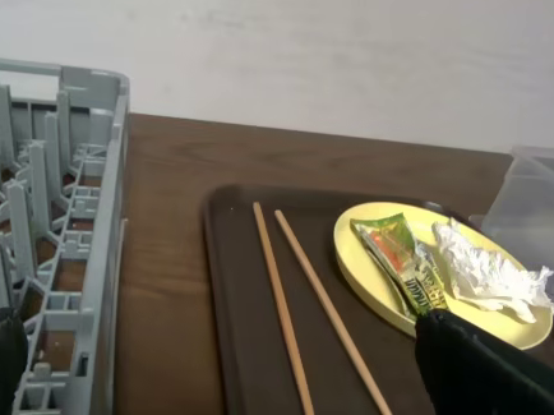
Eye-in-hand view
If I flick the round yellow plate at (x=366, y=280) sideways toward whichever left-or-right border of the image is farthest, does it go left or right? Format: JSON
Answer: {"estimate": "left"}
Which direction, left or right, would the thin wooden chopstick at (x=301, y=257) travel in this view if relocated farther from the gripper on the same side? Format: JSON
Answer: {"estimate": "right"}
